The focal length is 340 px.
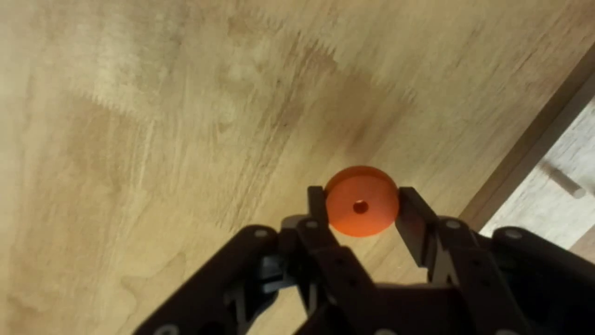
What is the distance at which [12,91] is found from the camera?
19.4cm

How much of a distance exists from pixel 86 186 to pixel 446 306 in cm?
22.3

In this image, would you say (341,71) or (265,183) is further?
(265,183)

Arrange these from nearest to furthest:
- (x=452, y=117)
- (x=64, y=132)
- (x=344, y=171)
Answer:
(x=344, y=171), (x=452, y=117), (x=64, y=132)

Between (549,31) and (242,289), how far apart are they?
0.584ft

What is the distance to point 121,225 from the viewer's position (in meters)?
0.24

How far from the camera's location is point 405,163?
198mm

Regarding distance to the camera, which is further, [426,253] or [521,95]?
[521,95]

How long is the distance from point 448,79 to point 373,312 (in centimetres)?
14.0

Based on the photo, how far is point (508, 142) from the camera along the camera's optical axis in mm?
188

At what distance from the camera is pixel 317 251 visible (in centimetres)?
10.2

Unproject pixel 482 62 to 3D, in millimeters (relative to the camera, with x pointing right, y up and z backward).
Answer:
(91, 53, -169)

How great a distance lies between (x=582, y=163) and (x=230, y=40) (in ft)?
0.64

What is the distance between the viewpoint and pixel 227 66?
17.9 cm

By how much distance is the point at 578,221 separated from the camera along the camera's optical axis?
0.651 feet

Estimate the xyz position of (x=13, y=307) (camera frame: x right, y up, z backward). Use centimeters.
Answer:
(-24.1, -11.6, -28.7)

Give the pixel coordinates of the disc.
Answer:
(361,222)

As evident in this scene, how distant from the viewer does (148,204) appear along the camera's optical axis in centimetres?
22.6
